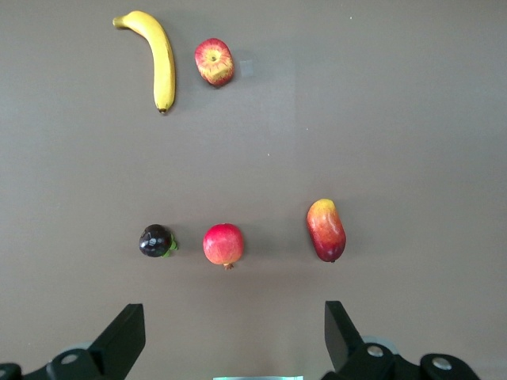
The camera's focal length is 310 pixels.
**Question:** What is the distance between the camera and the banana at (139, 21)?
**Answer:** About 54.3 cm

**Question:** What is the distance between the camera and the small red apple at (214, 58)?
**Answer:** About 52.2 cm

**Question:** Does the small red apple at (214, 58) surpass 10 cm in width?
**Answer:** Nope

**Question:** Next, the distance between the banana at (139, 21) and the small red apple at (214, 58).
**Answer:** About 15.8 cm

